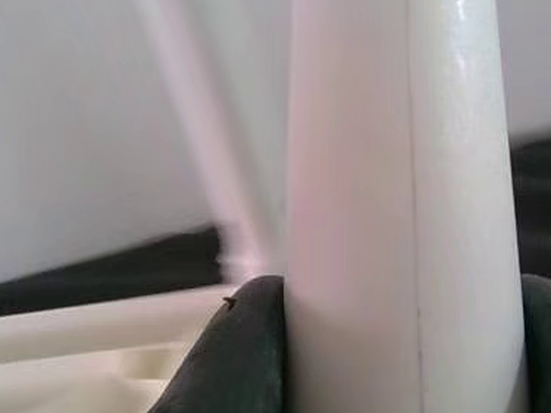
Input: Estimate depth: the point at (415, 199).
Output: 2.8 in.
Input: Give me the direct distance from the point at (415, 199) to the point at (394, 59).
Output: 0.7 in.
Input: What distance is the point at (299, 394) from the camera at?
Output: 2.9 in.
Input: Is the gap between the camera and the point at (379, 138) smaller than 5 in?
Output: Yes.
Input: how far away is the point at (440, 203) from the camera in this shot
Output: 2.8 in.
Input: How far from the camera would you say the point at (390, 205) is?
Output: 2.8 in.
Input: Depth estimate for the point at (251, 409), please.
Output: 2.5 in.
